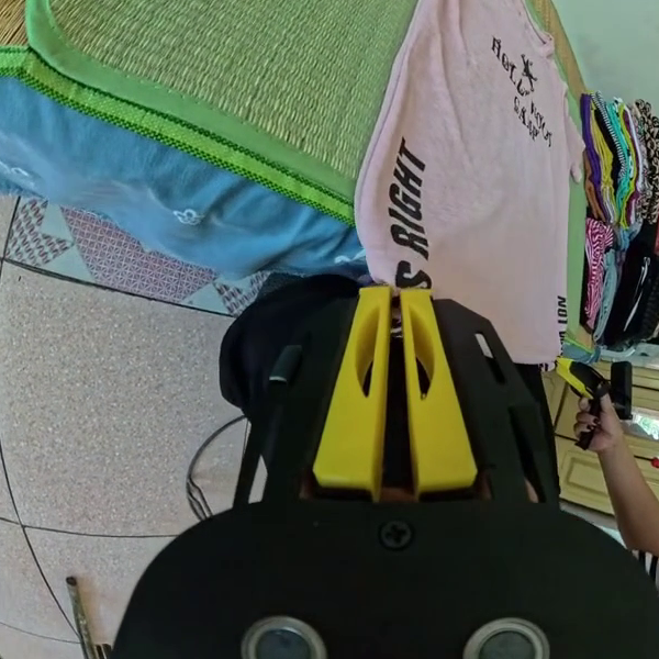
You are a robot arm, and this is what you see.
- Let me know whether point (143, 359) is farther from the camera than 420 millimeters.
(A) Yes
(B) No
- A
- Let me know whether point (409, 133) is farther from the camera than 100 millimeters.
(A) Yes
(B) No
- A
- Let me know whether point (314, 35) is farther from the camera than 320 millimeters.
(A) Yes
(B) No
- B
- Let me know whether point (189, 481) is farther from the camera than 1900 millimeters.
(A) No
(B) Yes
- A
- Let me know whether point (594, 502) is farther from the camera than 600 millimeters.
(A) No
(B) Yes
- B
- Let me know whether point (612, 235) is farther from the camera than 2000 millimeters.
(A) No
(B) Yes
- A
